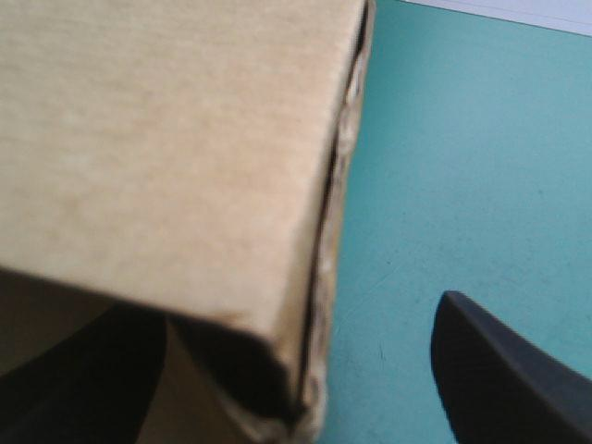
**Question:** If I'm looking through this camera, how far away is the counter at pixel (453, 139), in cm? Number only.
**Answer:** 33

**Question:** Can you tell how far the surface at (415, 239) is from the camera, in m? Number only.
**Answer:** 0.27

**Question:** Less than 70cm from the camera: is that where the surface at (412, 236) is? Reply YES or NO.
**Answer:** YES

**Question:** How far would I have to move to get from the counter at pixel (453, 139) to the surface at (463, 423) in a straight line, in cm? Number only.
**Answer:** 25

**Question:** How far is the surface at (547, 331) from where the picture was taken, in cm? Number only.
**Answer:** 24

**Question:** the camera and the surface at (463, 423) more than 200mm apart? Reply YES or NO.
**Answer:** NO

